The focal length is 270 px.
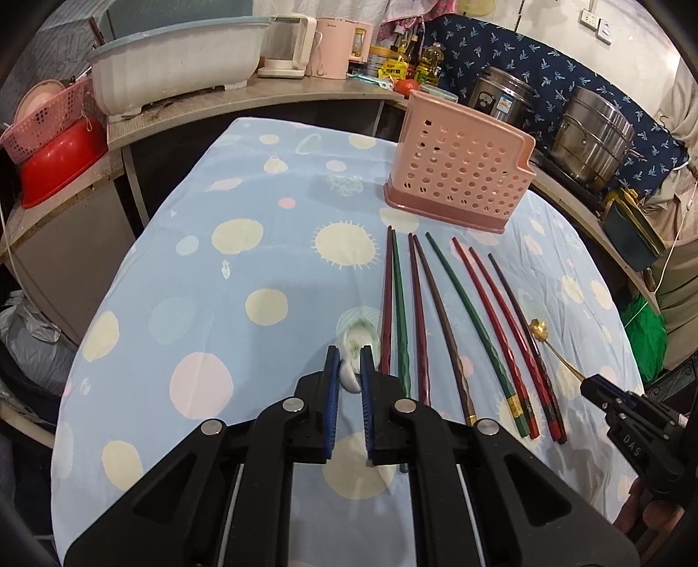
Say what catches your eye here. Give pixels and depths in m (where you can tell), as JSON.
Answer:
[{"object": "white spoon", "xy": [351, 349]}, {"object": "gold spoon", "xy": [550, 344], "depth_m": 0.230}]

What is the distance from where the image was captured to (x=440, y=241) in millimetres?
297

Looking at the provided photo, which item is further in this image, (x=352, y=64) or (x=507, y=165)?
(x=352, y=64)

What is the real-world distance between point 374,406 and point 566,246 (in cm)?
49.2

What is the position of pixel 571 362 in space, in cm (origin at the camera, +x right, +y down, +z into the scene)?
(25.1, 9.0, 21.8)

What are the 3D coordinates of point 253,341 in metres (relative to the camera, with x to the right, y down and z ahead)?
(-0.069, 0.041, 0.180)

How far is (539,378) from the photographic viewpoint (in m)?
0.20

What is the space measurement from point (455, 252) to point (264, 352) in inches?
8.98

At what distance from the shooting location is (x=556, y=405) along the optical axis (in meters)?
0.18

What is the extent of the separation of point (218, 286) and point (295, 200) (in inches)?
5.52

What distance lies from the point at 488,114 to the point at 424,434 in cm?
107.2

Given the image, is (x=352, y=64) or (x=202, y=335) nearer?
(x=202, y=335)

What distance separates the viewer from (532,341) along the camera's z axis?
227mm

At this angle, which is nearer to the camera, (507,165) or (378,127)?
(507,165)

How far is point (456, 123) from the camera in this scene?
0.23 m

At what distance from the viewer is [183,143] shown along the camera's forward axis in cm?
38.8

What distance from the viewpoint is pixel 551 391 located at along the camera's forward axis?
0.629 feet

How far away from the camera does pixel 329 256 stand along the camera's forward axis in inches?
9.81
